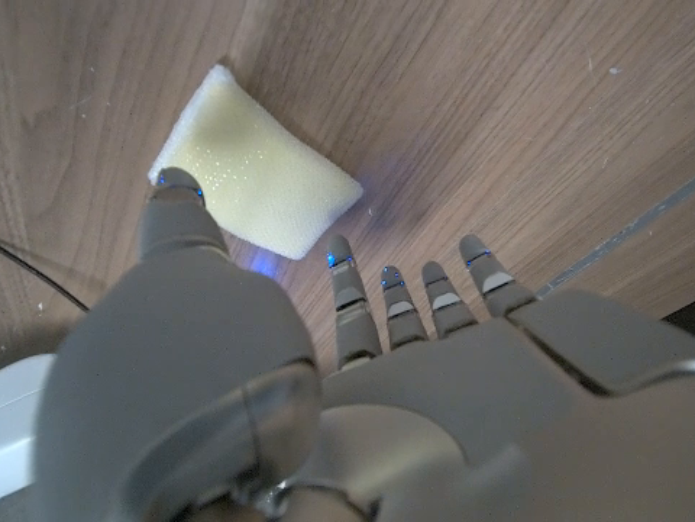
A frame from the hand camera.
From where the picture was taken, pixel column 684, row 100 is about 0.210 metres away.
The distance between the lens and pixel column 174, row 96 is 0.178 metres.
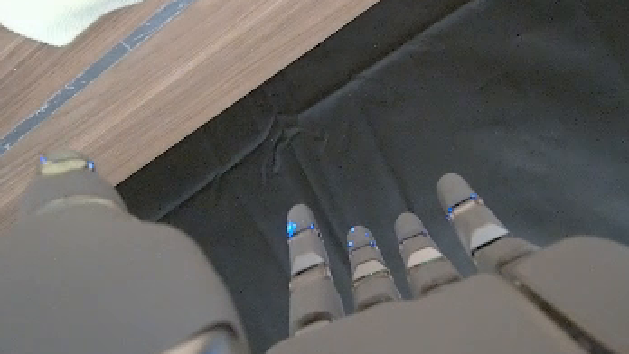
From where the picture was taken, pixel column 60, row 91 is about 0.353 metres away.
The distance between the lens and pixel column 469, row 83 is 0.524 metres.
